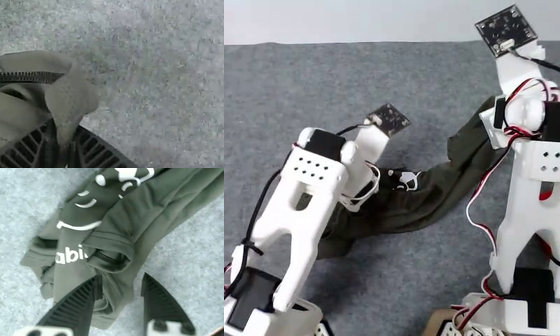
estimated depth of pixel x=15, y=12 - 30.4 centimetres
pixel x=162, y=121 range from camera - 34.7 centimetres
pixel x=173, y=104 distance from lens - 35.3 centimetres
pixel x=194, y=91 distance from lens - 36.2 centimetres
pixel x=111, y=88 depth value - 33.1 centimetres
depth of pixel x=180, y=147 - 35.2 centimetres
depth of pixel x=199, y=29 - 37.0 centimetres
